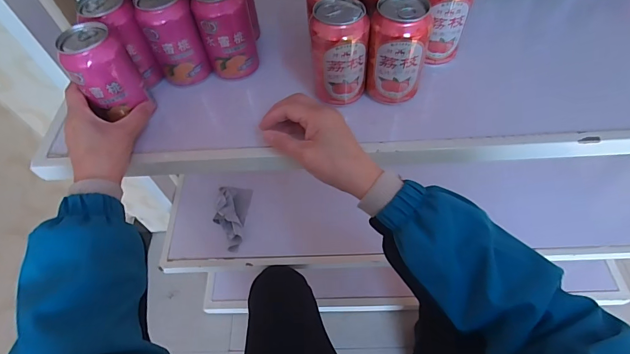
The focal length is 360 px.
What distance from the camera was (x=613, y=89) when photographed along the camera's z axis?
806 mm

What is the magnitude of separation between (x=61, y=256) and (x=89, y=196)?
0.061m

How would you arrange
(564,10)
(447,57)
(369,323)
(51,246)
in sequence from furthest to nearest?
(369,323), (564,10), (447,57), (51,246)

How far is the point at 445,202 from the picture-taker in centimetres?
33.6

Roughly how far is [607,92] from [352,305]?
2.623 feet

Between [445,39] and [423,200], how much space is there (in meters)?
0.222

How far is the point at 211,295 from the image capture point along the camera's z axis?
104.5cm

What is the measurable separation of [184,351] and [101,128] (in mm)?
907

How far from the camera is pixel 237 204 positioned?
2.579ft

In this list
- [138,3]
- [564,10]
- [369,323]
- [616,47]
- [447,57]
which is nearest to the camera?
[138,3]

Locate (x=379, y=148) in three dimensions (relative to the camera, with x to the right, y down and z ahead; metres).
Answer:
(0.073, -0.032, 0.414)

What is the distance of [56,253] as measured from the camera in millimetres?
305

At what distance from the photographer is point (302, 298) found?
646mm

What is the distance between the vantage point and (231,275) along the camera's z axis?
3.510ft

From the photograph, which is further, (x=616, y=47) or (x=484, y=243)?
(x=616, y=47)

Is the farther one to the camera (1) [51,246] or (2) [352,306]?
(2) [352,306]

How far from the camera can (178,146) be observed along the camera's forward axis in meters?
0.534

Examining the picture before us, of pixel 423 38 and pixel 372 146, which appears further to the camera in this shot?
pixel 372 146

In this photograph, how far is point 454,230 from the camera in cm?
32.6

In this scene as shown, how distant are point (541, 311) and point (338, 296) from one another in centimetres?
76.2

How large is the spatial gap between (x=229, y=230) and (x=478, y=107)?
2.281 ft

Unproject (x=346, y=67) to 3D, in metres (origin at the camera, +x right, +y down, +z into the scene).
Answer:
(0.034, -0.120, 0.397)

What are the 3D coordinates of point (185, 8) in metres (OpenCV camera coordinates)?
(-0.149, -0.195, 0.411)
